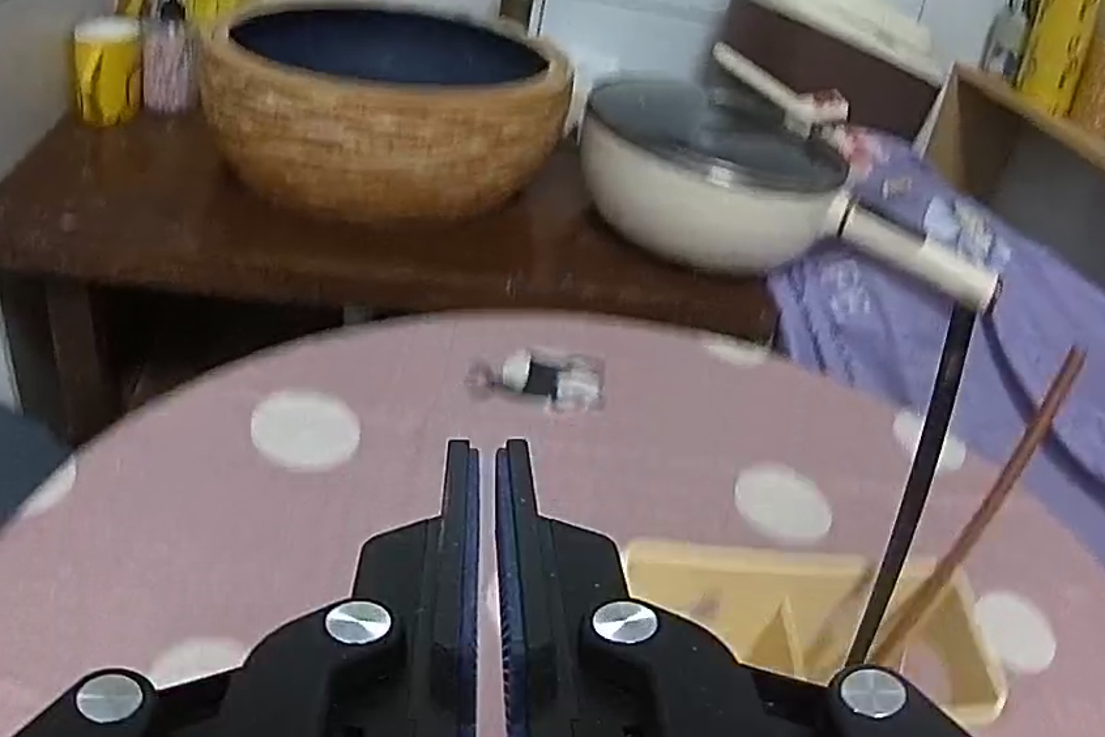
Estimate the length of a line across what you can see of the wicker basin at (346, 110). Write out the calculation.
True size ≈ 34.0 cm
Edge pixels: (203, 95), (560, 134)
Size in pixels = √((560 - 203)² + (134 - 95)²) = 359 px
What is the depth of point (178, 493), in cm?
43.6
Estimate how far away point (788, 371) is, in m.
0.649
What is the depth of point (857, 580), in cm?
26.2
